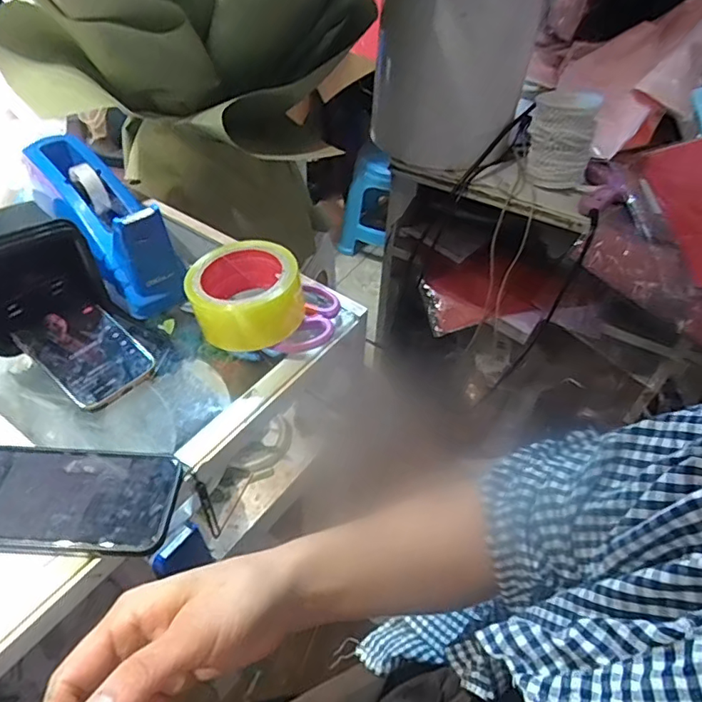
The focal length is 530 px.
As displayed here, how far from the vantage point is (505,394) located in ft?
3.38

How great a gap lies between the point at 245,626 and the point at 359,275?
1.61 metres

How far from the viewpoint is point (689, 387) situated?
859 mm

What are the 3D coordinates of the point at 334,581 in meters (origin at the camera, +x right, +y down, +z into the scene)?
(-0.010, 0.135, 0.308)

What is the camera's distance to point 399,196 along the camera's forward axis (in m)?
0.91

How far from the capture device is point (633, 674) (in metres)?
0.20

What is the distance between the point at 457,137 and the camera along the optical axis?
984mm

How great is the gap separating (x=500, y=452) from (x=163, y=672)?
35.89 inches

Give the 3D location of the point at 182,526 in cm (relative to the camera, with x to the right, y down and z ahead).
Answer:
(-14.7, 15.4, 46.1)

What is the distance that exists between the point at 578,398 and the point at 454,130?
21.26 inches

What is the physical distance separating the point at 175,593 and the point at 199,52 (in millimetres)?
536

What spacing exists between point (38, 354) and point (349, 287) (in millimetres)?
1365

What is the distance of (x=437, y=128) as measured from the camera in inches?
37.72

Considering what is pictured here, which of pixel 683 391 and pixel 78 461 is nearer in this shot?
pixel 78 461

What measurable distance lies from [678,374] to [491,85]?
0.57 metres

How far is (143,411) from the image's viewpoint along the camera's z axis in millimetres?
494

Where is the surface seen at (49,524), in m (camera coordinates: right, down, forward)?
(-0.208, 0.119, 0.363)

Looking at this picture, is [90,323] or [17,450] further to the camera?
[90,323]

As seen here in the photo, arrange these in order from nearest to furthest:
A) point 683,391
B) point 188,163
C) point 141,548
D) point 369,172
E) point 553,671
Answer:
point 553,671 → point 141,548 → point 188,163 → point 683,391 → point 369,172

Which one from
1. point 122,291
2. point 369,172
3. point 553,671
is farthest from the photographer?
point 369,172

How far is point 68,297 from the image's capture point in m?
0.49

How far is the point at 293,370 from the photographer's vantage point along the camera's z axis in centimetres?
48.9

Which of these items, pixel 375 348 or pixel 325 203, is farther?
pixel 325 203
